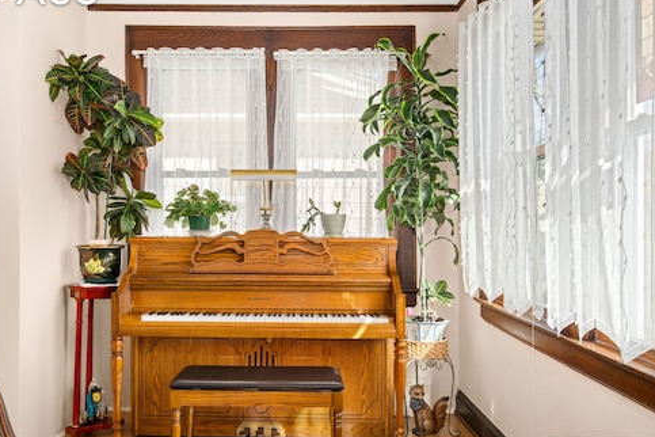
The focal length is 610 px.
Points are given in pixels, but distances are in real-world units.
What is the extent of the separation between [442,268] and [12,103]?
9.33 feet

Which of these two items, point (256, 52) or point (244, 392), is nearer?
point (244, 392)

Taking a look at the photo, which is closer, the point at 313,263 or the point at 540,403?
the point at 540,403

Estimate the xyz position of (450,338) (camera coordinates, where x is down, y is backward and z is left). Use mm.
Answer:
(832, -4250, -850)

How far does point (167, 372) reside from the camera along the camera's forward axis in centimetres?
355

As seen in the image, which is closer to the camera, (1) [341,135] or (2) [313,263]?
(2) [313,263]

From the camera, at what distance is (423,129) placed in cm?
376

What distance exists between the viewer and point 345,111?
4189 mm

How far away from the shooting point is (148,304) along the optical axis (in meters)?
3.45

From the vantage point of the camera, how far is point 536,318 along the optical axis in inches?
102

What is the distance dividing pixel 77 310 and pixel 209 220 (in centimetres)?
94

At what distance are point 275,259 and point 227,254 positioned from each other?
0.29 meters

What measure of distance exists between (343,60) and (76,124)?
1803mm

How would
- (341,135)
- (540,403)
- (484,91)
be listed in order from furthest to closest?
(341,135) → (484,91) → (540,403)

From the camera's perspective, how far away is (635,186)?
1.86 m

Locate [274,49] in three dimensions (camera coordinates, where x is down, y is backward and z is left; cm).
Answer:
(-117, -424, 37)

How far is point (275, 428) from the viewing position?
11.5 ft

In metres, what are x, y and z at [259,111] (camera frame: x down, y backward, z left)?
(-0.73, -4.19, 0.47)

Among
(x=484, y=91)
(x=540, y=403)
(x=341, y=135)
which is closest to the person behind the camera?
(x=540, y=403)

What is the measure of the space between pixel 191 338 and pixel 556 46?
242cm

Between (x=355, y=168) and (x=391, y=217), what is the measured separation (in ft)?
1.73

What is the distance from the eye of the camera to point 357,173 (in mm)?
4168

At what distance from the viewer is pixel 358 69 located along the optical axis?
166 inches
